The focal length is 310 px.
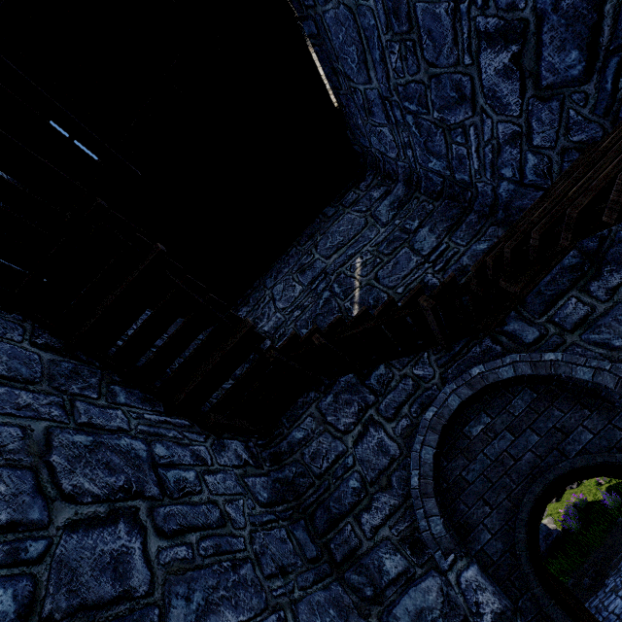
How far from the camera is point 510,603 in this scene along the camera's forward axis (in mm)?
3832

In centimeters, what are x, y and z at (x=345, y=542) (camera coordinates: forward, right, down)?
(456, 51, 340)

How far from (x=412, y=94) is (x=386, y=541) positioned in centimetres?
663

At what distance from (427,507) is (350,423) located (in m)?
1.60

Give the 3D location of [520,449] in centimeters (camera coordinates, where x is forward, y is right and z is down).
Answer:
(445, 299, 198)

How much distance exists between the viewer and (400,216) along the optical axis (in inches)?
263

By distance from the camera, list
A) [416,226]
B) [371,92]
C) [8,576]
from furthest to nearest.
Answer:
[416,226], [371,92], [8,576]

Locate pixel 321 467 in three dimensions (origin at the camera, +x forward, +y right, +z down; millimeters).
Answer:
(5199, 171, 2624)

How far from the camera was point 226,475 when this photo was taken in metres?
4.38

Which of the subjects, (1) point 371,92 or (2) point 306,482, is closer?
(2) point 306,482

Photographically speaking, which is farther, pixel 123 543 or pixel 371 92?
pixel 371 92

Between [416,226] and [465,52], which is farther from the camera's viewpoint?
[416,226]

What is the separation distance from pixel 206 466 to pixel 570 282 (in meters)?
5.84

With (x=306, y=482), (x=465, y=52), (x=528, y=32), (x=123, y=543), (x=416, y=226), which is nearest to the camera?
(x=123, y=543)

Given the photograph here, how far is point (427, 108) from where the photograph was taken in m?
4.84

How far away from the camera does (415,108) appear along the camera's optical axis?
5031mm

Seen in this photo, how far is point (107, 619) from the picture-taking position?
2191 mm

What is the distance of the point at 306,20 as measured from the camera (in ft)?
17.5

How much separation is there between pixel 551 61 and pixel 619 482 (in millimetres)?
19026

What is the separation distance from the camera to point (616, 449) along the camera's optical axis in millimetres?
3986

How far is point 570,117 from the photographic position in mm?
3391

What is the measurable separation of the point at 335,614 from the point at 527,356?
4.19 metres

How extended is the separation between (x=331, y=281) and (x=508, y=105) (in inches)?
159
